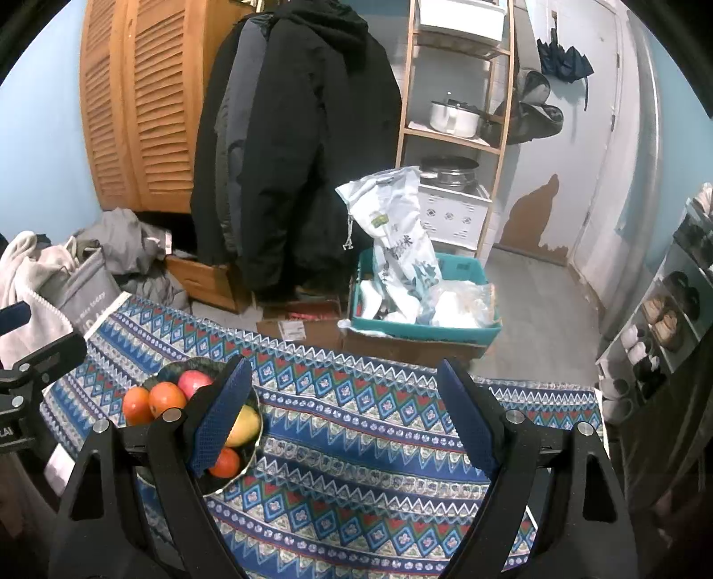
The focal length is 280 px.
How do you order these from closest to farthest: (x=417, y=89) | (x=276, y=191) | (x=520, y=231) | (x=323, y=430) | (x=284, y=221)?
(x=323, y=430)
(x=276, y=191)
(x=284, y=221)
(x=417, y=89)
(x=520, y=231)

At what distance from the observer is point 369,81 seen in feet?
2.022

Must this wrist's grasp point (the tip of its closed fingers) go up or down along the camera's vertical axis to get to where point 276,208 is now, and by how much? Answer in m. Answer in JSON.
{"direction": "up", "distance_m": 0.213}

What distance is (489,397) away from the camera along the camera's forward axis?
8.0cm

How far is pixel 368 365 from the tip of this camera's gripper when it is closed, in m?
0.336

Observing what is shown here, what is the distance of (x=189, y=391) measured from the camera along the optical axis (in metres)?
0.345

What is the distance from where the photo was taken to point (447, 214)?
72.2 cm

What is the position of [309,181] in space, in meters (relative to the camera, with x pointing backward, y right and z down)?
(-0.607, -0.084, -0.250)

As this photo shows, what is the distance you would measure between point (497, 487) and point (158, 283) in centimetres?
112.5

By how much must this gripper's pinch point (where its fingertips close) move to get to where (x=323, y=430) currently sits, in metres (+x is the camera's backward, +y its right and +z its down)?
(-0.233, -0.032, 0.170)

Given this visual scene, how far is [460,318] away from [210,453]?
0.612m

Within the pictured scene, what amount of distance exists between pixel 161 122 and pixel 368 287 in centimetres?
79.5

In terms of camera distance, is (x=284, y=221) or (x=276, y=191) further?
(x=284, y=221)

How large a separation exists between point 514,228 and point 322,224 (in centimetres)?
137.6

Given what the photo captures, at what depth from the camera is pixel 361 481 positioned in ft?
1.032

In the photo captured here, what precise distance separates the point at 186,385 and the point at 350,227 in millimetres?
437

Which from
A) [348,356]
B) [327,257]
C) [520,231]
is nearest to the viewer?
[348,356]

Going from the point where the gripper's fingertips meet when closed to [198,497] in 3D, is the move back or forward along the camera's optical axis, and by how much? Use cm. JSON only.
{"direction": "back", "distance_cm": 8.5}

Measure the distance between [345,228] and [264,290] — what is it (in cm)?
43.7

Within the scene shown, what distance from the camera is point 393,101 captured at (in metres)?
0.719

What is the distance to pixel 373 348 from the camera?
62.5 centimetres

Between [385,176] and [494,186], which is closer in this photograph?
[385,176]

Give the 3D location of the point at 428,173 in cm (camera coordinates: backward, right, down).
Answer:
(-76.8, 25.5, -35.2)

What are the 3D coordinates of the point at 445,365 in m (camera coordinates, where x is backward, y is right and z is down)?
(-0.103, 0.041, 0.031)

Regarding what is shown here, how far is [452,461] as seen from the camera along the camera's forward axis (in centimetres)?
33.9

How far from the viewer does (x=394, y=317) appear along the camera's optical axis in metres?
0.628

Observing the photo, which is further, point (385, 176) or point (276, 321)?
point (276, 321)
